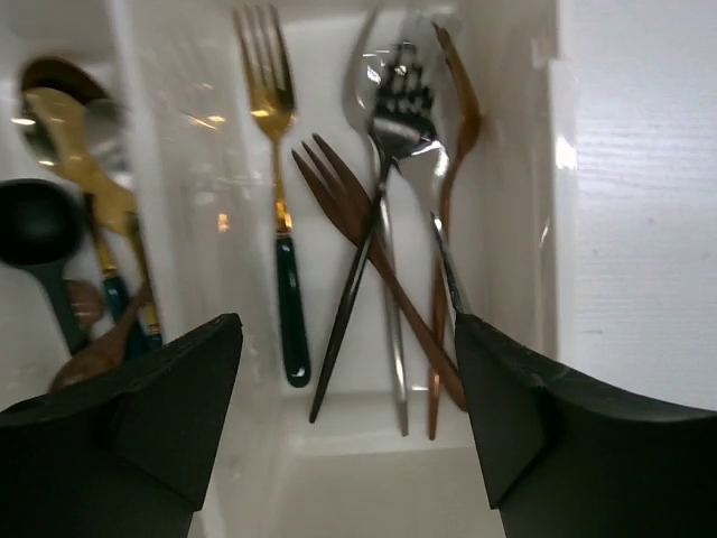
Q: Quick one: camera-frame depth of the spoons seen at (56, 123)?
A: about 21.6cm
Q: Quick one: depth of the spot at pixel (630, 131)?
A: about 21.7cm
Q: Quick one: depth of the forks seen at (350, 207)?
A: about 23.0cm
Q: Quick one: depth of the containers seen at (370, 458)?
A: about 26.3cm
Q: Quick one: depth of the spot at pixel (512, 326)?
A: about 20.7cm
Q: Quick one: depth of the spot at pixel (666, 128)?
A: about 21.5cm
